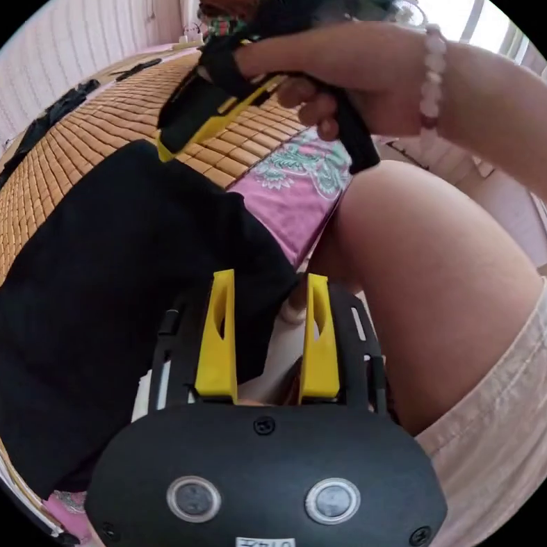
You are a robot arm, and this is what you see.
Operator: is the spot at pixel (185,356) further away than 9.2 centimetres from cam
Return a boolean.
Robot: False
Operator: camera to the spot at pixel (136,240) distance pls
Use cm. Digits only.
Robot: 15.6
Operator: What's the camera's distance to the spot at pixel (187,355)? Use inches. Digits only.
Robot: 2.7
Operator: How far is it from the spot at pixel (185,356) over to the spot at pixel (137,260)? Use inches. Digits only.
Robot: 5.1
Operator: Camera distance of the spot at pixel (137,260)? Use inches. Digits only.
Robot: 6.0
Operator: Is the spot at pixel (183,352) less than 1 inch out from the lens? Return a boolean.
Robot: False
